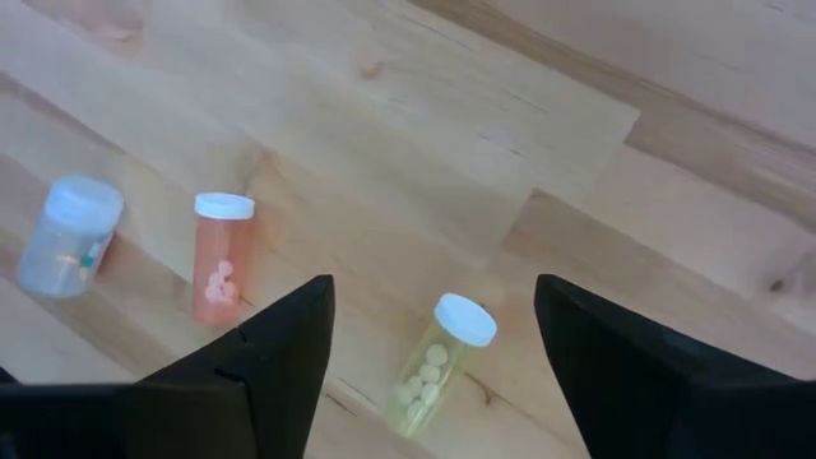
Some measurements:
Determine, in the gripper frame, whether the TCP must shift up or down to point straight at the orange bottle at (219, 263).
down
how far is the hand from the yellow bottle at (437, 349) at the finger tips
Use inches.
3.5 inches
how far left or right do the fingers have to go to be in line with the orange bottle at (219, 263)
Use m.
0.104 meters left
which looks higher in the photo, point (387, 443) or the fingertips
the fingertips
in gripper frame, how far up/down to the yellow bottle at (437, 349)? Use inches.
2.5 inches down
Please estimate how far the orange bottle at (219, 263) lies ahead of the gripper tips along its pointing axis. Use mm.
90 millimeters
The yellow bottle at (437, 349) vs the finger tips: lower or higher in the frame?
lower
